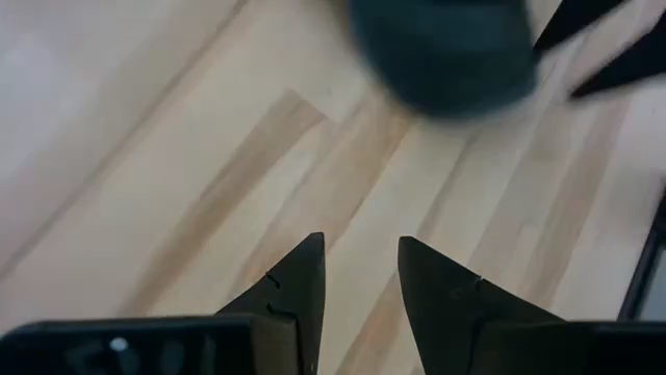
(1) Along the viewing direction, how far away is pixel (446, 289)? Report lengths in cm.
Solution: Pixel (446, 289) sits about 7.4 cm away.
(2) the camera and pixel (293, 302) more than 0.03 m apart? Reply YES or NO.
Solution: YES.
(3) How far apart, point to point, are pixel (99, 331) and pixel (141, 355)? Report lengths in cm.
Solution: 0.5 cm
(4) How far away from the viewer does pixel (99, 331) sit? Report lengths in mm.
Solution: 36 mm or so.
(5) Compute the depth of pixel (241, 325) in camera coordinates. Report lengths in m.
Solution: Around 0.036 m.
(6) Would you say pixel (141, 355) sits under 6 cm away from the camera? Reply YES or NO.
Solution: YES.
